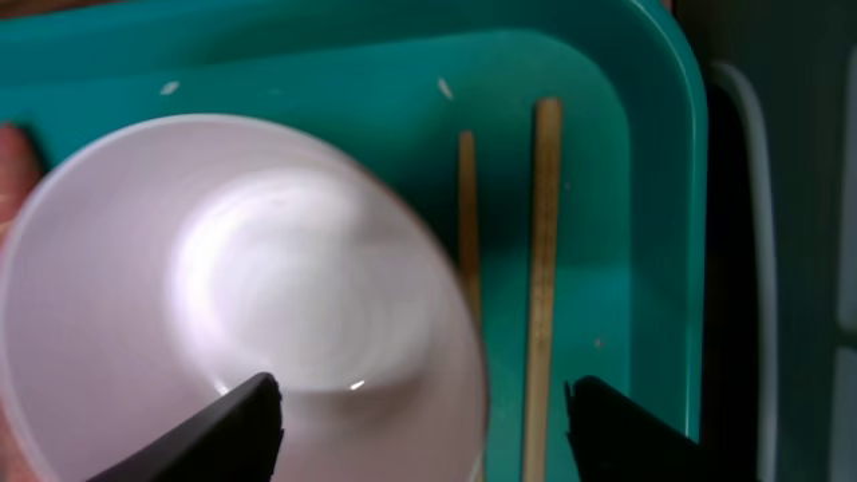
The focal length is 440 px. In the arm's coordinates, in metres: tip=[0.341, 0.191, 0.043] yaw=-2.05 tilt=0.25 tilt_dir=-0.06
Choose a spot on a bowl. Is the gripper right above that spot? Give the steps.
Bowl: at (218, 259)
Going straight down, the gripper lands at: (439, 322)
Gap right in the picture ≈ -0.073 m
Gap up in the picture ≈ 0.019 m
Picture right, in the arm's axes = (cos(yaw), sin(yaw)) = (cos(-2.05), sin(-2.05)) = (-0.461, -0.887)
Picture up, in the arm's axes = (-sin(yaw), cos(yaw)) = (0.887, -0.461)
Move = gap right * picture right + gap up * picture up = -0.073 * (-0.461, -0.887) + 0.019 * (0.887, -0.461) = (0.051, 0.056) m
Goal = tip + move = (0.341, 0.191) + (0.051, 0.056) = (0.392, 0.247) m
Length of the move = sqrt(0.051^2 + 0.056^2) = 0.076 m
Lined up (within 0.02 m)? 0.076 >= 0.02, so no
